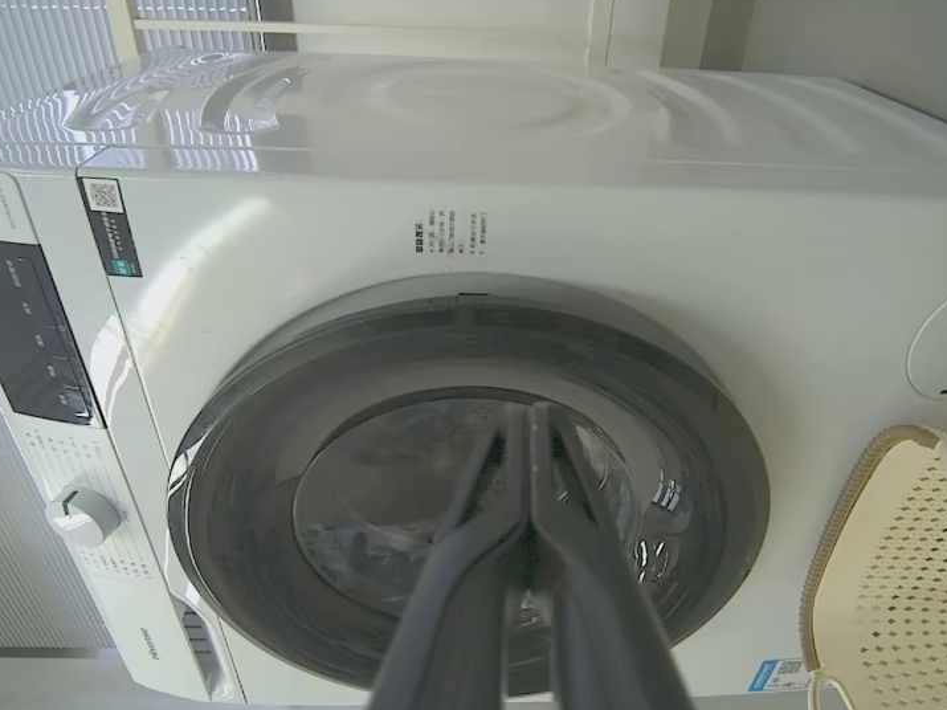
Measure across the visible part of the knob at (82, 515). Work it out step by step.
True size ≈ 4.9 cm
Edges: (58, 494), (107, 537)
Size in the image = √((107 − 58)² + (537 − 494)²) = 65 px
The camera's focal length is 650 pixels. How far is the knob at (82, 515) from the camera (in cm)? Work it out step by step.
Depth = focal length × true size / size in the image = 650 × 4.9 / 65 = 49.0 cm
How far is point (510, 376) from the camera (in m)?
0.41
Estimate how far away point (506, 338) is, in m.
0.39
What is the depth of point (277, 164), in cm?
38.8
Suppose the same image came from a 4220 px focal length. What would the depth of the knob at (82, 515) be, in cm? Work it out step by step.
Depth = focal length × true size / size in the image = 4220 × 4.9 / 65 = 318.1 cm
